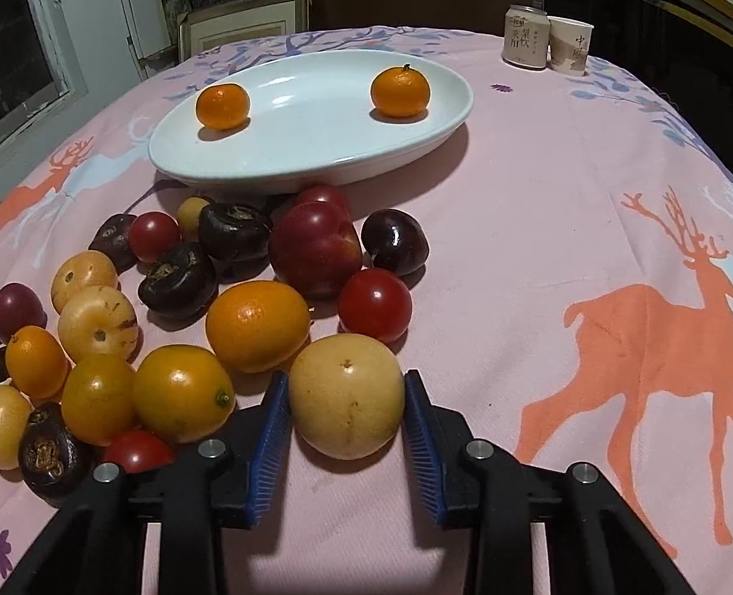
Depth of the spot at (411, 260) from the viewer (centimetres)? 15.6 cm, roughly.
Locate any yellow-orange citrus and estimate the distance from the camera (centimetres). (183, 392), 10.4 cm
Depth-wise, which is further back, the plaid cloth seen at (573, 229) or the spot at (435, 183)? I'd need a view that shows the plaid cloth, and this one doesn't.
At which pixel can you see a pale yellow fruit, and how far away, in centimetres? (346, 394), 9.9 cm
